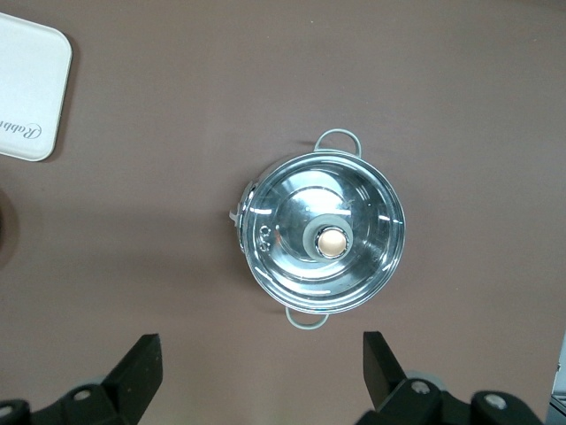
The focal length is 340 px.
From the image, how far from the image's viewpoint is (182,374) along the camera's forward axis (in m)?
0.651

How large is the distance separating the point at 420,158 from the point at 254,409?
0.581m

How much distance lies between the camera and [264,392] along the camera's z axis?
2.190 feet

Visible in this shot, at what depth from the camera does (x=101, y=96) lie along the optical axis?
57.8 cm

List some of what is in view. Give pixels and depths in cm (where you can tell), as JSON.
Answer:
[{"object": "glass lid", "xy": [323, 232]}, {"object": "tray", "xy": [26, 88], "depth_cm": 56.3}]

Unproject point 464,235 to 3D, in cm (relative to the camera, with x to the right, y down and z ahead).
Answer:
(34.6, 4.3, 65.6)

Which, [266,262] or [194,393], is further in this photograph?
[194,393]

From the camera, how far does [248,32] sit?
58.3 centimetres

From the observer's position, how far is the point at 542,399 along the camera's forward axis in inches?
28.12

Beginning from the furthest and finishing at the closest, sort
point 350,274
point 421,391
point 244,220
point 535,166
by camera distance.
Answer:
point 535,166, point 350,274, point 244,220, point 421,391

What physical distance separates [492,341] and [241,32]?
2.500ft

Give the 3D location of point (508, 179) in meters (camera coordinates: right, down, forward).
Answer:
(0.428, -0.066, 0.649)

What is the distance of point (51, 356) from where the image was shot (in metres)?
0.628

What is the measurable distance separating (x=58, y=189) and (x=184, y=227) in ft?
0.739

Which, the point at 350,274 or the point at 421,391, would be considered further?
the point at 350,274

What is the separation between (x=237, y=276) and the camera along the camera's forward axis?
2.082 feet

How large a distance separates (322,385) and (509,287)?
42.2cm

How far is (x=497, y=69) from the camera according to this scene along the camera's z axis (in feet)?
2.037
